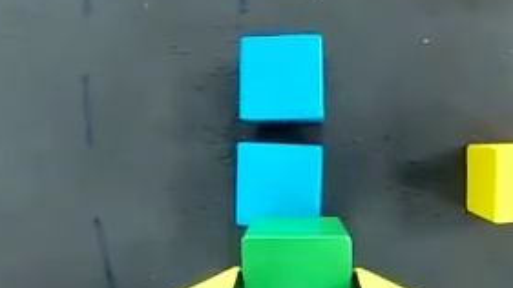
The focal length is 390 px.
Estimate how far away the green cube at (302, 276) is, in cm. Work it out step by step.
True size ≈ 3.0 cm
Edges: (241, 276), (353, 276)
Size in pixels = 353 − 241 = 112 px
Distance = focal length × true size ÷ size in pixels = 390 × 3.0 ÷ 112 = 10.4 cm
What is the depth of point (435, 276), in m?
0.157
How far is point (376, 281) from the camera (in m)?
0.096
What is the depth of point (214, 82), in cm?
16.6
